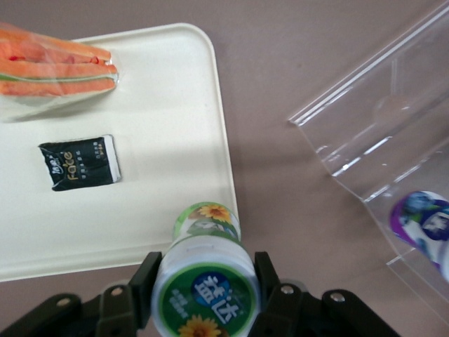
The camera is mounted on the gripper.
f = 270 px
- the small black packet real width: 2.8 inches.
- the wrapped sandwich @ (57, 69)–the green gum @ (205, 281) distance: 8.9 inches.
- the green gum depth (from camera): 4.9 inches.
